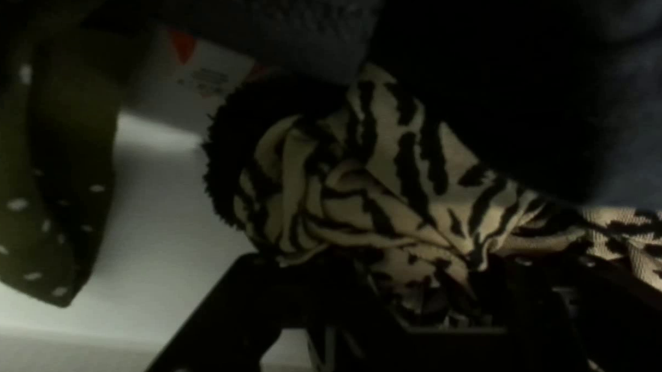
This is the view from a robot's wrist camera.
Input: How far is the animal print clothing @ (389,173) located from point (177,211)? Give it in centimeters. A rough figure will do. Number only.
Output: 11
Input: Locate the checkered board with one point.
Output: no checkered board in view
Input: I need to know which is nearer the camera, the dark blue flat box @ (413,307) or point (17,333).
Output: not in this picture
